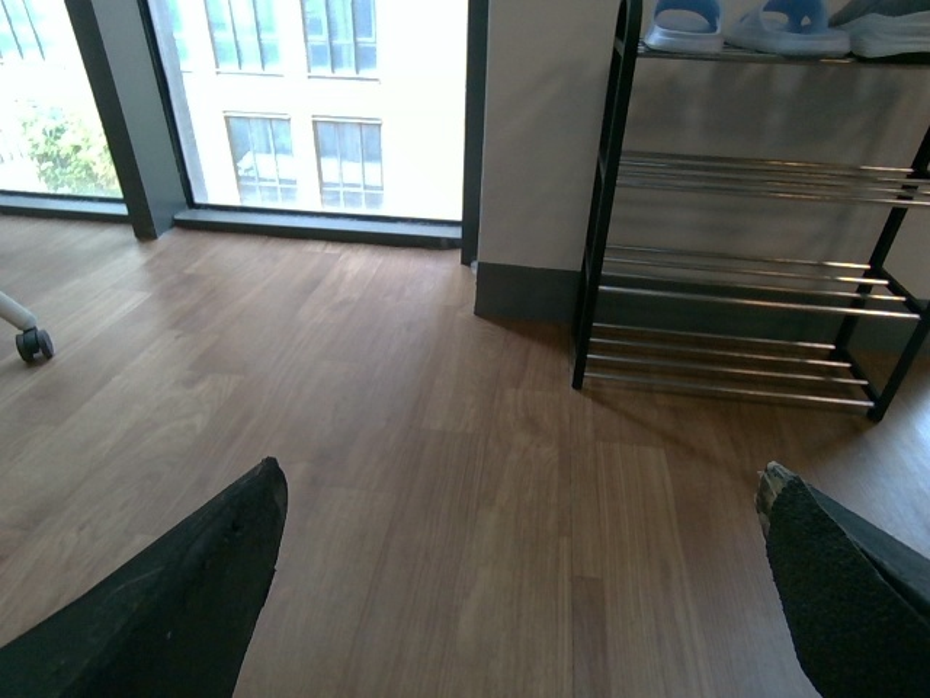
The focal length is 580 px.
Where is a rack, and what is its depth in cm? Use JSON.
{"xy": [837, 301], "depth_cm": 109.9}
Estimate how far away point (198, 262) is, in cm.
142.2
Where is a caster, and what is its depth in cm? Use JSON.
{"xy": [34, 342], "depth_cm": 105.0}
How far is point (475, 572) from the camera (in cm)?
66.2
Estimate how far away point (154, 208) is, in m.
1.568
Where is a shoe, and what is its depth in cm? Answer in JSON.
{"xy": [686, 25], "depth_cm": 76.0}
